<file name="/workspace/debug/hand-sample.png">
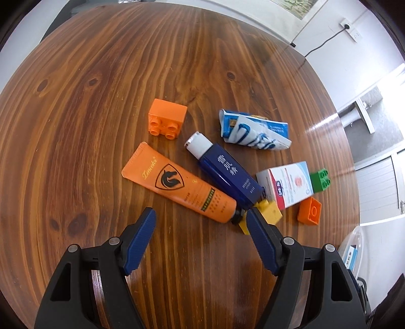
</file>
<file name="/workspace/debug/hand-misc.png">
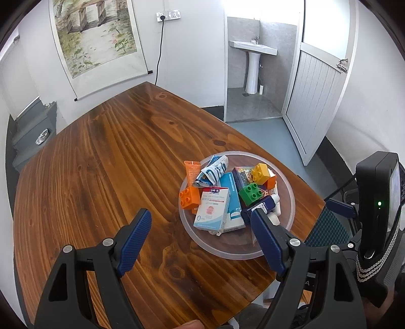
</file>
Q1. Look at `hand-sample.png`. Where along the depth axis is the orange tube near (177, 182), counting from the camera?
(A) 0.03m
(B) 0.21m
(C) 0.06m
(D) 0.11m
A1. (D) 0.11m

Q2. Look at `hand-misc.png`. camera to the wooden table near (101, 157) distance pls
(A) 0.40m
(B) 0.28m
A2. (A) 0.40m

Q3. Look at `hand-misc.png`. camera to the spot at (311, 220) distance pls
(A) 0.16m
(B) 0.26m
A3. (B) 0.26m

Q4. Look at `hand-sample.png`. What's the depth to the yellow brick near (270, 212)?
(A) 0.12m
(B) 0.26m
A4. (A) 0.12m

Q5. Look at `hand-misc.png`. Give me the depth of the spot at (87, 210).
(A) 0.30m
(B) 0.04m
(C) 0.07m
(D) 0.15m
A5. (A) 0.30m

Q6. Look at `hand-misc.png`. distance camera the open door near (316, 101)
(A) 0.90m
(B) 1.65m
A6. (A) 0.90m

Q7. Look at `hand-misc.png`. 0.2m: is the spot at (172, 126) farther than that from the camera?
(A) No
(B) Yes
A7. (B) Yes

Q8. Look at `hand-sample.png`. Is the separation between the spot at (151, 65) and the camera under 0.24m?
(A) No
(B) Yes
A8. (B) Yes

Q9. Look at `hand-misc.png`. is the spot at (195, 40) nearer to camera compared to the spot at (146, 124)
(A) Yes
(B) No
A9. (B) No

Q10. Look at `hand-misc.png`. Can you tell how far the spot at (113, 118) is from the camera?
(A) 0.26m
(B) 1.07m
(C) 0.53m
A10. (C) 0.53m

